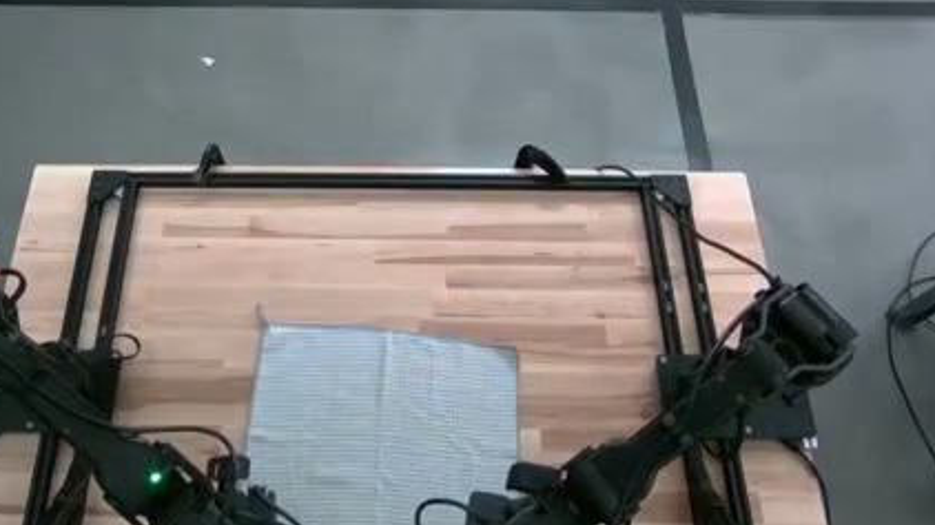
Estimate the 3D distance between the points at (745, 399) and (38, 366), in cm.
65.2
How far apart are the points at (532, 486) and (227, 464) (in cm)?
37.8
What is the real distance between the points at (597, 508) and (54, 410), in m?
0.527
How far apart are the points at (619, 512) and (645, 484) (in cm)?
3.7
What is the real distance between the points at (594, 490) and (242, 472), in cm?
42.5
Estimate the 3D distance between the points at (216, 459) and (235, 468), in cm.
3.5
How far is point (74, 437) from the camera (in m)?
0.679
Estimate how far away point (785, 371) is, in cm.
63.2
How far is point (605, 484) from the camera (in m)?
0.675
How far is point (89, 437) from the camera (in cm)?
68.5
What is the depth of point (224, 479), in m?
0.873
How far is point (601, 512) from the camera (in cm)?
67.6
